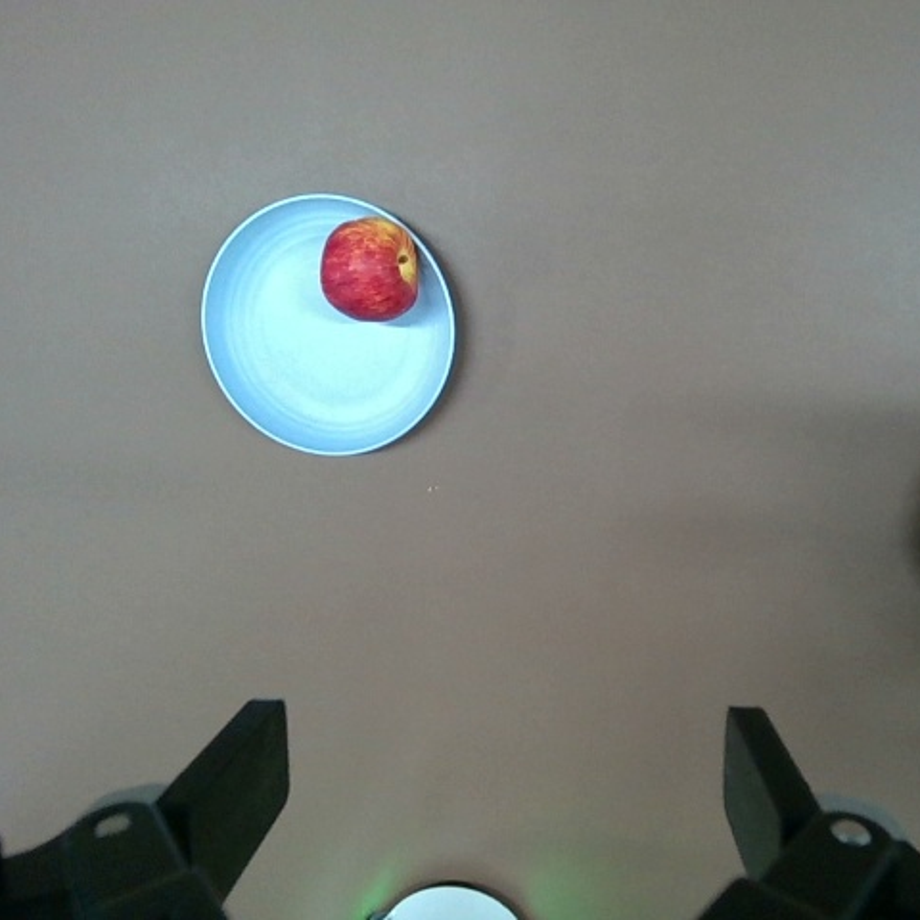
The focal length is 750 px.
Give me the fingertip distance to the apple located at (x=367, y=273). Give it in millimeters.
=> around 418 mm
